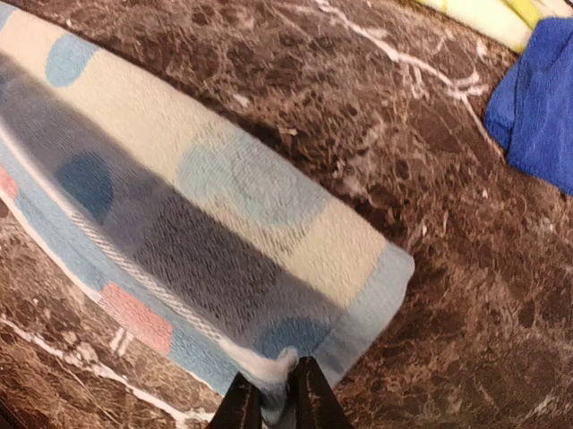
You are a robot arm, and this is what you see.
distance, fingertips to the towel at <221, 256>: 50 millimeters
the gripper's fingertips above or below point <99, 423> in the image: above
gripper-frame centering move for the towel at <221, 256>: 23 millimeters left; 20 millimeters up
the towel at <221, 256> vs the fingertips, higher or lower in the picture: higher
